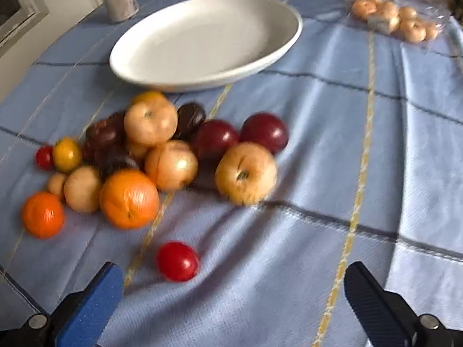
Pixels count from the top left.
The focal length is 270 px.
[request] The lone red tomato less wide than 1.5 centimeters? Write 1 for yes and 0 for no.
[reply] 0
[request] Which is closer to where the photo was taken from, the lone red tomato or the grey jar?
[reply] The lone red tomato.
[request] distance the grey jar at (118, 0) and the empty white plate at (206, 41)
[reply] 26.5 centimeters.
